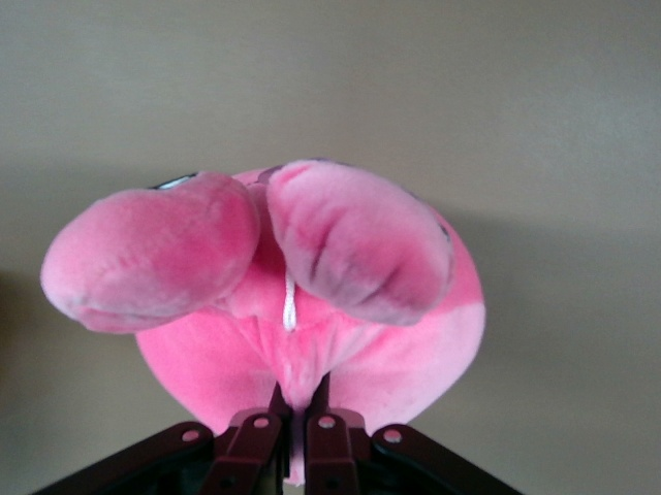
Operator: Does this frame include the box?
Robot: Nope.
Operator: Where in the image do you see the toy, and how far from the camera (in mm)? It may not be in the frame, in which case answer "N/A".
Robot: (x=311, y=299), 145 mm
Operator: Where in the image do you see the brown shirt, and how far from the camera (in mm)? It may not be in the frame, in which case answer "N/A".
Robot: N/A
